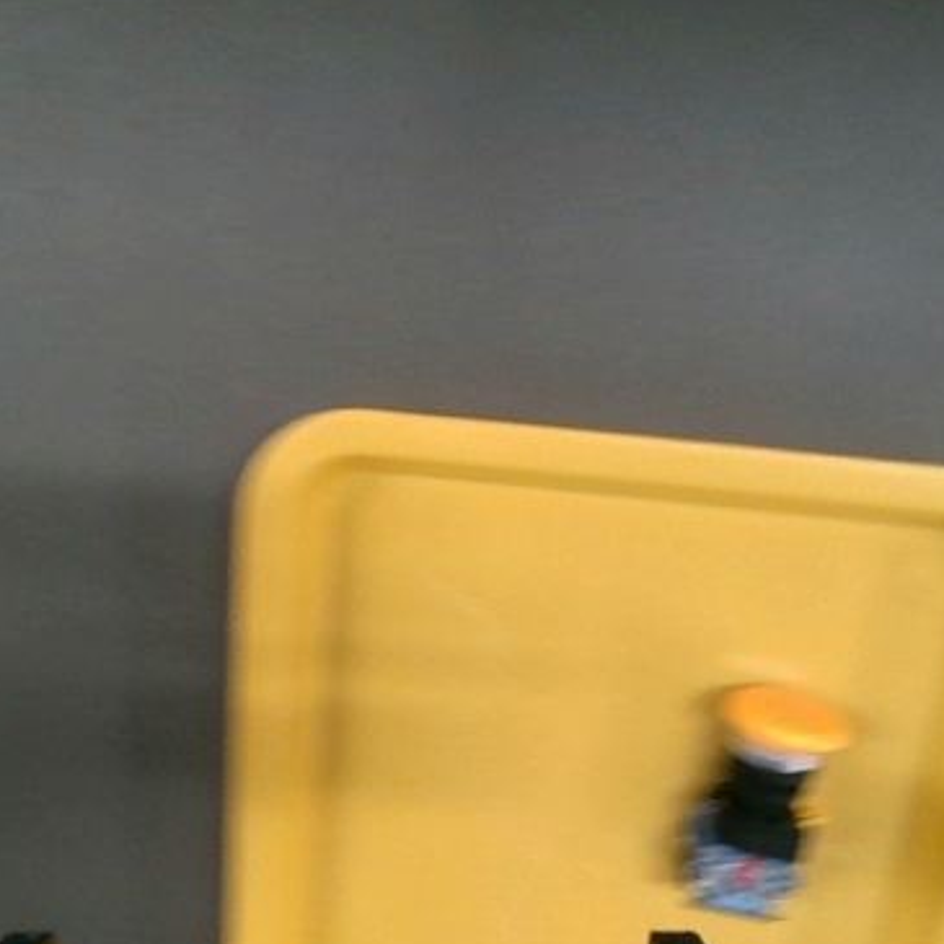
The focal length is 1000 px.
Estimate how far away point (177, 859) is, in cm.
40.1
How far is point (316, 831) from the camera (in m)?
0.386
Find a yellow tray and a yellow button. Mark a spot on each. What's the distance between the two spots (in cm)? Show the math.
Yellow tray: at (492, 622), depth ≈ 35.4 cm
Yellow button: at (769, 715), depth ≈ 33.3 cm
Offset across the image ≈ 9.6 cm
Depth offset = 35.4 - 33.3 = 2.1 cm
Total distance = √(offset across the image² + depth offset²) = √(9.6² + 2.1²) = 9.8 cm
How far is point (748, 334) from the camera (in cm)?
31.8
